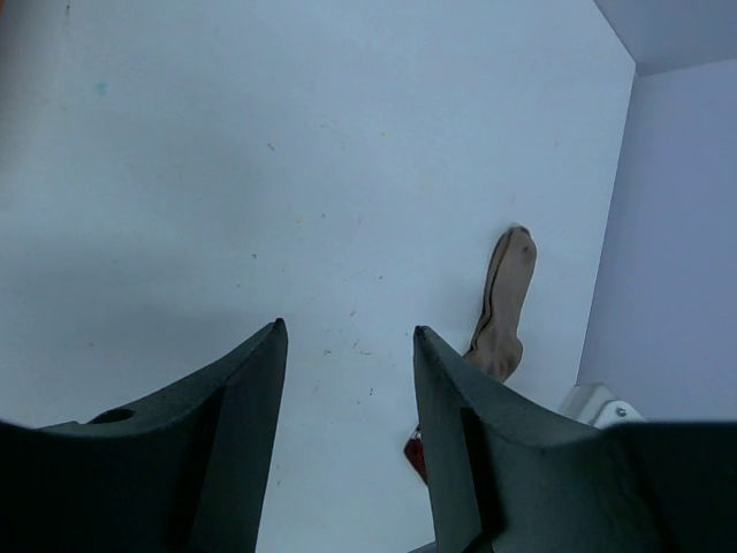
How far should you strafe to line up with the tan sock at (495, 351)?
15.2 cm to the right.
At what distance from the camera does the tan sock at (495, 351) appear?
~51.9 cm.
